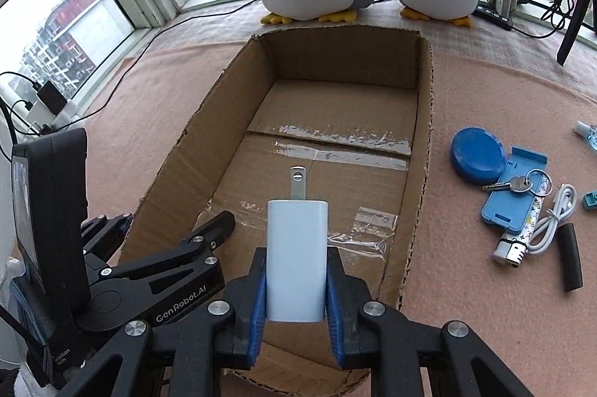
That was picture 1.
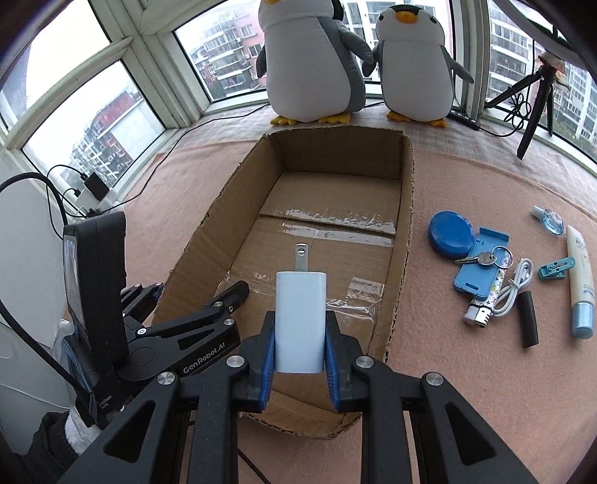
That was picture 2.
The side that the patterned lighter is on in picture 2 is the right.
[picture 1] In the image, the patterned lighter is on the right.
